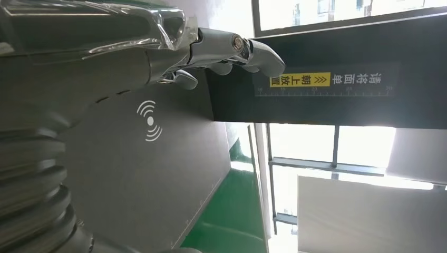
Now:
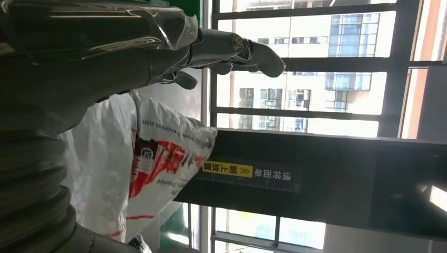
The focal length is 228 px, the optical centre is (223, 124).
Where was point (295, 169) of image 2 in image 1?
[385, 68]
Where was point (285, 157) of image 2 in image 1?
[373, 55]
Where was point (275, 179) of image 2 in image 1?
[360, 84]
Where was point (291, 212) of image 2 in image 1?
[380, 120]
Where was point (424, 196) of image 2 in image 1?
out of view
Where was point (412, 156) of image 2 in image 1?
out of view
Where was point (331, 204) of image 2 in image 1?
[437, 104]
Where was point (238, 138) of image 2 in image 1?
[307, 41]
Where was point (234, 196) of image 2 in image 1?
[309, 110]
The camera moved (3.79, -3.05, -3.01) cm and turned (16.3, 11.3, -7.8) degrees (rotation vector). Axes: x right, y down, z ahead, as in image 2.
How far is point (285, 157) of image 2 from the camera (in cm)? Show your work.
Match in image 1: (373, 55)
Lens distortion: small
Corrected for the turn = (373, 55) rotated by (-16.3, -11.3, 7.8) degrees = (315, 140)
Parallax in x = 315 - 285 = 30 px
Pixels from centre = 315 - 223 = 92 px
Depth = (focal length * move right - pixels from centre * move ahead) / parallax = (228 * 3.79 - 92 * (-3.01)) / 30 = (864.12 - (-276.92)) / 30 = 1141.04 / 30 = 38.0 cm
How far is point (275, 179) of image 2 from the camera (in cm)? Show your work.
Match in image 1: (360, 84)
Lens distortion: small
Corrected for the turn = (360, 84) rotated by (-16.3, -11.3, 7.8) degrees = (304, 164)
Parallax in x = 304 - 275 = 29 px
Pixels from centre = 304 - 223 = 81 px
Depth = (focal length * move right - pixels from centre * move ahead) / parallax = (228 * 3.79 - 81 * (-3.01)) / 29 = (864.12 - (-243.81)) / 29 = 1107.93 / 29 = 38.2 cm
